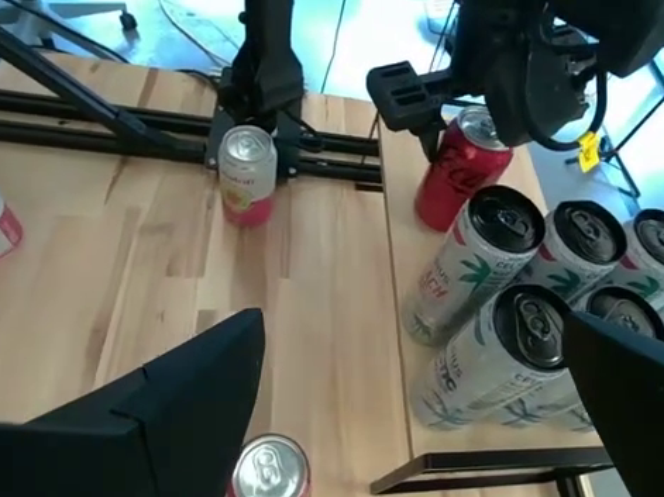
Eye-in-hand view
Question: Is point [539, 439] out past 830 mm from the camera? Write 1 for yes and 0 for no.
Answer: 0

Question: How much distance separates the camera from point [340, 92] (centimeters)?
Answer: It's 212.0 cm away.

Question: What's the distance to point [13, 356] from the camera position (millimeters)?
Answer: I'd estimate 486 mm.

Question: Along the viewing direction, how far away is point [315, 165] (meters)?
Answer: It's about 0.673 m away.

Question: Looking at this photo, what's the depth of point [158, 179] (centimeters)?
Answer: Close to 63.2 cm.

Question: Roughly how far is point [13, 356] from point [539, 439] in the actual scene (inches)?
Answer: About 19.8 in apart.

